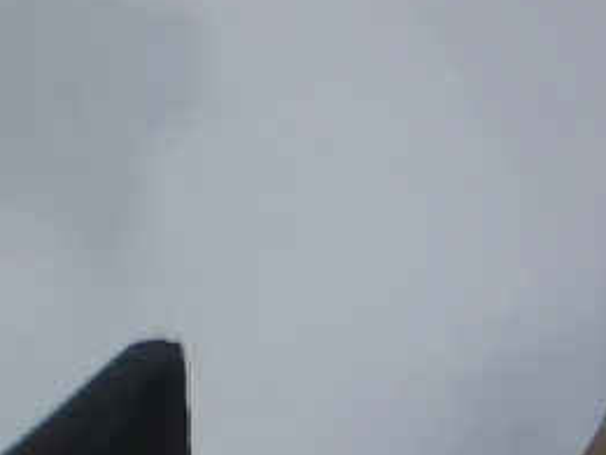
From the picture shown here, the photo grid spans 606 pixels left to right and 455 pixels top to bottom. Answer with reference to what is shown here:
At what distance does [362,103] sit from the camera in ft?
0.954

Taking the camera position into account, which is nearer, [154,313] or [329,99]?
[329,99]

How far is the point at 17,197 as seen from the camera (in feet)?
1.019

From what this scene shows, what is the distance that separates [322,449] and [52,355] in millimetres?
77

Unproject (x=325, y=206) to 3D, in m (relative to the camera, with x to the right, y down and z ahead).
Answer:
(0.006, -0.005, 0.301)

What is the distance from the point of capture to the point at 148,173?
30.4cm

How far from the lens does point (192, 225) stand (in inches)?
12.09

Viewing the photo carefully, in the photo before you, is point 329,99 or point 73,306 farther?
point 73,306

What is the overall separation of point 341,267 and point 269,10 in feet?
0.229

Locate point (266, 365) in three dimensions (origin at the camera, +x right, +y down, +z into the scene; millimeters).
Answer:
(-9, 37, 317)

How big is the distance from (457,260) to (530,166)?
0.104 ft

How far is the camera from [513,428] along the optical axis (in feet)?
1.028

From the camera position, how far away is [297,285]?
1.012ft

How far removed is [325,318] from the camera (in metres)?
0.311

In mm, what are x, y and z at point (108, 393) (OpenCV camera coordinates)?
(-17, 15, 109)

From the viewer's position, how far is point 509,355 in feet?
1.008

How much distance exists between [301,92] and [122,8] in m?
0.049

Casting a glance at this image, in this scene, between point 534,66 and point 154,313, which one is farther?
point 154,313

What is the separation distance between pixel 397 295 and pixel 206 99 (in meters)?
0.072

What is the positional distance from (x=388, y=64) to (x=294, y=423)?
10.3cm

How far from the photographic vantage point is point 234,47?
0.291m
